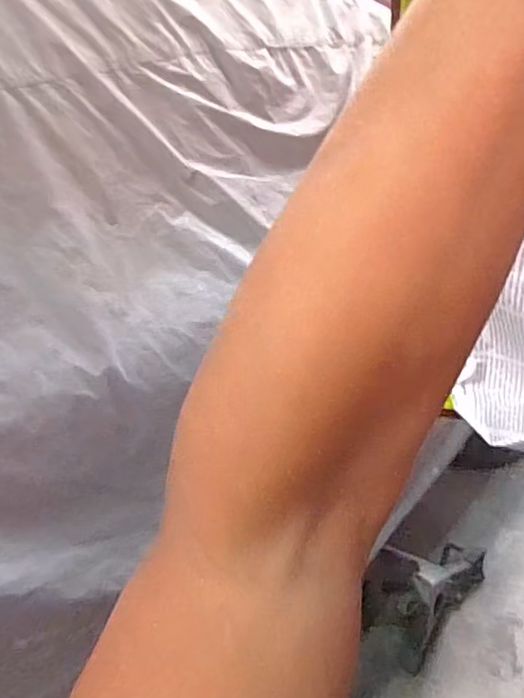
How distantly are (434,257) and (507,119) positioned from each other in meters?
0.04

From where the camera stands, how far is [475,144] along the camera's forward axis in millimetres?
141

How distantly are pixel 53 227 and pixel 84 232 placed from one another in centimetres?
3.8

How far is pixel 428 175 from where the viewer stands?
0.14 m

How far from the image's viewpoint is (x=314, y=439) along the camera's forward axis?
0.493ft

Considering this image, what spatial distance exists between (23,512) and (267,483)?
20.62 inches

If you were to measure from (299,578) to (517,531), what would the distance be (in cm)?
148.8

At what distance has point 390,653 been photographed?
1.15 metres

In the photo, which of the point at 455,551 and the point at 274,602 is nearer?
the point at 274,602

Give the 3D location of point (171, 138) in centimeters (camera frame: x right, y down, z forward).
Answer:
(-12.7, -30.0, 84.1)

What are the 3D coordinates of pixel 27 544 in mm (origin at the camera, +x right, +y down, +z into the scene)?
(-234, 198, 595)

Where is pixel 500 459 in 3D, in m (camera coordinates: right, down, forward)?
(0.717, 0.333, 1.681)

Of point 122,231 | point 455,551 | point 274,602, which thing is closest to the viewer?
point 274,602

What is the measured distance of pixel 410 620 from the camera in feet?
3.96

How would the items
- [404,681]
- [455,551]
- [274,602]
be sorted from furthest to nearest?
[455,551] → [404,681] → [274,602]

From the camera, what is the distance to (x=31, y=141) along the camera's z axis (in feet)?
2.37

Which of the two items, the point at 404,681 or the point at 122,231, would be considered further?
the point at 404,681

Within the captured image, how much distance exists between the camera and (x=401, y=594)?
1230 millimetres

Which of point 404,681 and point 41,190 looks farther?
point 404,681

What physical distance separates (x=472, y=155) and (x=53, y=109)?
0.73 m

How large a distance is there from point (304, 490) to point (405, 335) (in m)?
0.05

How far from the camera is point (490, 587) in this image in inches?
49.60

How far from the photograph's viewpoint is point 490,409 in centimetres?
39.3
